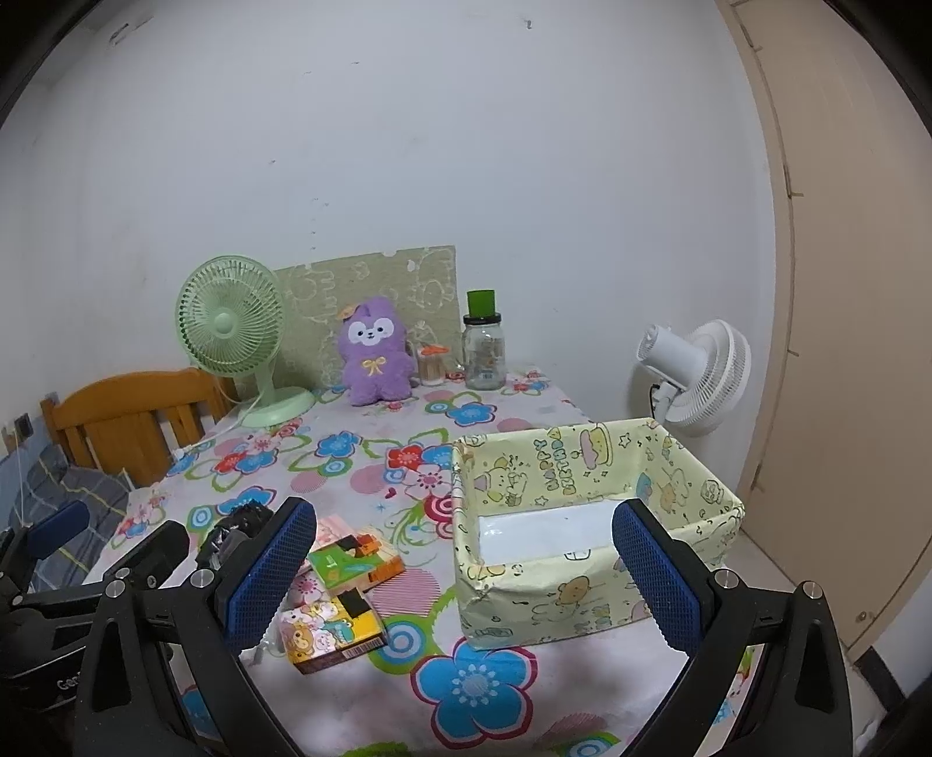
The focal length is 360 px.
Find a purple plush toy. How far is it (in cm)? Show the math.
Pixel: (377, 371)
Opposite edges: (341, 355), (405, 345)
Apparent size = sqrt((405 - 341)^2 + (355 - 345)^2) = 65 px
True size ≈ 12.9 cm
Distance from the camera = focal length * true size / apparent size = 360 * 12.9 / 65 = 71.4 cm
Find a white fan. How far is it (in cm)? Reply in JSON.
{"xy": [703, 371], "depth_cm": 67.7}
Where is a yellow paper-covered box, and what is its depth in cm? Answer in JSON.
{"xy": [568, 595], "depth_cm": 17.4}
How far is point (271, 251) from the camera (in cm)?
66.4
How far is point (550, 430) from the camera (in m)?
0.314
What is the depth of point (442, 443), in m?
0.513
